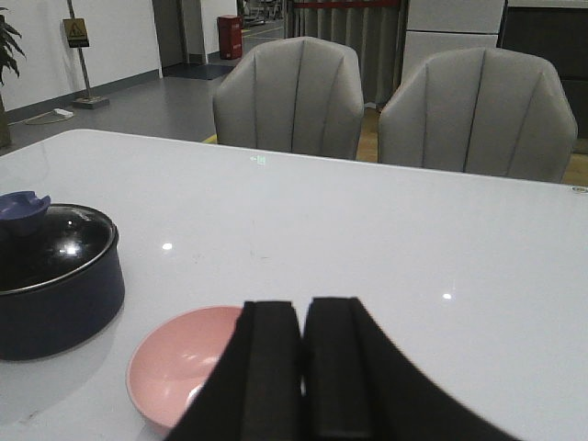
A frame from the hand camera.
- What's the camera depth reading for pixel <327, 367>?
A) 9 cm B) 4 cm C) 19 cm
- A)
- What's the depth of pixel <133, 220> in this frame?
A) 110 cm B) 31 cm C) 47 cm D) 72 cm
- D)
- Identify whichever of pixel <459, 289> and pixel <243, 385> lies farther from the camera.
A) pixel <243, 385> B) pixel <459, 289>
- B)
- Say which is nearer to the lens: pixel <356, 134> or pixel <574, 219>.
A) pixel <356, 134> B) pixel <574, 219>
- B)
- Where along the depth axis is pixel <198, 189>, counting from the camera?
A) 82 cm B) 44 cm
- A)
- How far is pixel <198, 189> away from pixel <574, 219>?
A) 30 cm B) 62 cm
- B)
